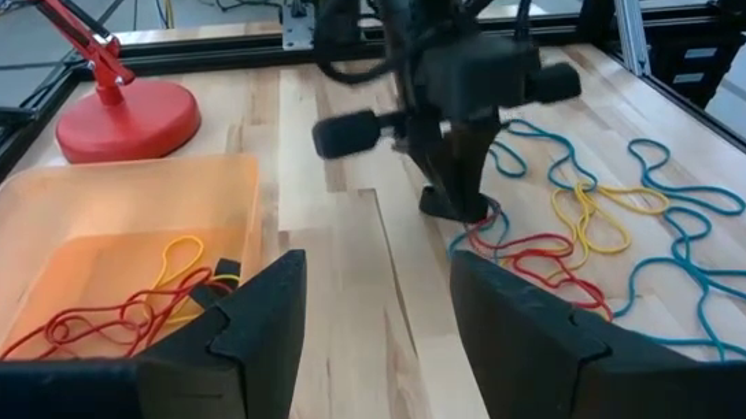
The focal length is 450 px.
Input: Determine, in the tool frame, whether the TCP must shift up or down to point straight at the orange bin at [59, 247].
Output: Down
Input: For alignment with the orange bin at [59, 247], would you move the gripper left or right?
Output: Left
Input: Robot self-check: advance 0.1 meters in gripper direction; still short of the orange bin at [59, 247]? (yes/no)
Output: Yes
